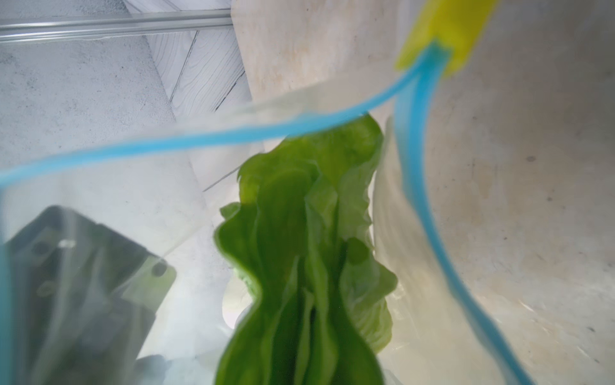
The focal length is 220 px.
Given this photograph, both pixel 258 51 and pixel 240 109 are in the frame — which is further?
pixel 240 109

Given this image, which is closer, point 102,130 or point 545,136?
point 545,136

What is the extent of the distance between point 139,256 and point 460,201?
0.656 ft

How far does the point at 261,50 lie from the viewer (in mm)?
441

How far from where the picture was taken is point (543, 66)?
0.315ft

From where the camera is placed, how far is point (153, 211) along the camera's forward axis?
622 mm

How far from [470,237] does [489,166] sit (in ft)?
0.156

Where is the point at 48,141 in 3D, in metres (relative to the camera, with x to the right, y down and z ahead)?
(-0.620, -0.141, 0.524)

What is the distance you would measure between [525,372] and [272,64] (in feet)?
1.579

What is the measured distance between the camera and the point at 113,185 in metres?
0.581

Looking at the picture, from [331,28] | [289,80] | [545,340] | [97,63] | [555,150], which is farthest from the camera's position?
[97,63]

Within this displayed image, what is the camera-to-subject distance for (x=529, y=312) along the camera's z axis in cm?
12.8

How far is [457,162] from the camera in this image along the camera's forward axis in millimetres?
142

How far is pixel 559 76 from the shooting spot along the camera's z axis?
0.092 meters

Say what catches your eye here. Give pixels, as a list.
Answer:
- held cabbage (299, 266)
- parted blue rims (233, 136)
- yellow slider (442, 29)

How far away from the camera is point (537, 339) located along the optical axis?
128 mm

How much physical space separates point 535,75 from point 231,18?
2.279 ft

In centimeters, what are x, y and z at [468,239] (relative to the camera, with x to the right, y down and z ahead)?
(11.5, 2.4, 15.0)
